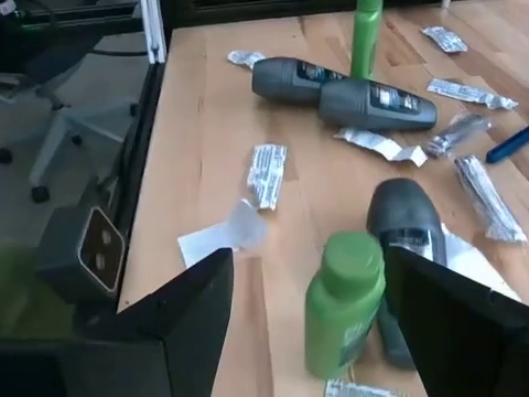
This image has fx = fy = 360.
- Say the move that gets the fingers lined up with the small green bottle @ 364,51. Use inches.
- right 2.8 inches and up 2.7 inches
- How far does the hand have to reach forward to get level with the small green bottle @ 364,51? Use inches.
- about 11.1 inches
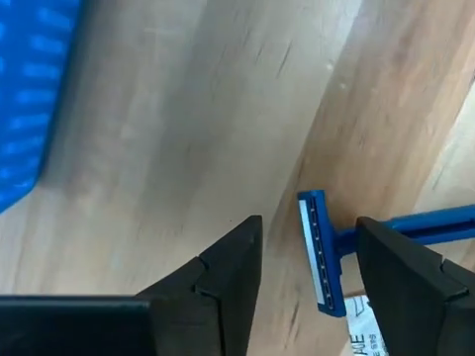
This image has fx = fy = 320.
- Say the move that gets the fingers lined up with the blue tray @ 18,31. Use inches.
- left 2.7 inches and up 2.5 inches
